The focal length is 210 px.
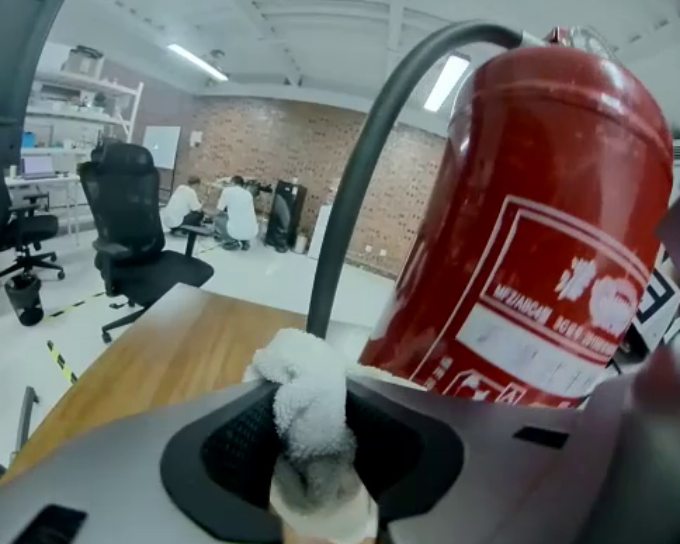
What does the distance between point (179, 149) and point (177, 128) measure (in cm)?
42.2

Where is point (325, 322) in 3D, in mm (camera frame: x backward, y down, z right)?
(-123, 30, -8)

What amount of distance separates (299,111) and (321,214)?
1.801m

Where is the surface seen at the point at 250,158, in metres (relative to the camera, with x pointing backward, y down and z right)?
(-3.175, -1.980, -1.492)

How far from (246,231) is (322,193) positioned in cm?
144.5

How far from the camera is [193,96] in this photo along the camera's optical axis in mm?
2769

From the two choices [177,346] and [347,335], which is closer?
[177,346]

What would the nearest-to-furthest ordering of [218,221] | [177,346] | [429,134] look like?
[177,346], [218,221], [429,134]

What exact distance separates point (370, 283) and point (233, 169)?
3.039m

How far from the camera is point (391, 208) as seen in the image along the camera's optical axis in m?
3.400

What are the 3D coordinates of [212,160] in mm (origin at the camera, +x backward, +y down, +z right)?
(-3176, -2057, -2274)

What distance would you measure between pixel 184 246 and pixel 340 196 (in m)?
2.801

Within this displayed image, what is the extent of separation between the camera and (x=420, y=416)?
61 mm

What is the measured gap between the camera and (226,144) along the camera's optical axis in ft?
10.144

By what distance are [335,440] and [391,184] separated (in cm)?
362.3

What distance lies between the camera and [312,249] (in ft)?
10.850

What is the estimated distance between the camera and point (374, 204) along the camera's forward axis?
3.391 meters

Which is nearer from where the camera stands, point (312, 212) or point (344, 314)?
point (344, 314)

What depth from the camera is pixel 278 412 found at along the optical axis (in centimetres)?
8.0

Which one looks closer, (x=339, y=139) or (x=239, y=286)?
(x=239, y=286)

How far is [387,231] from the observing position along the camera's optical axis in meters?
3.517

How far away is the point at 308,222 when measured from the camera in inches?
137.86

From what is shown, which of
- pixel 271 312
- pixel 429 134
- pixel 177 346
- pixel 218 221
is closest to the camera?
pixel 177 346
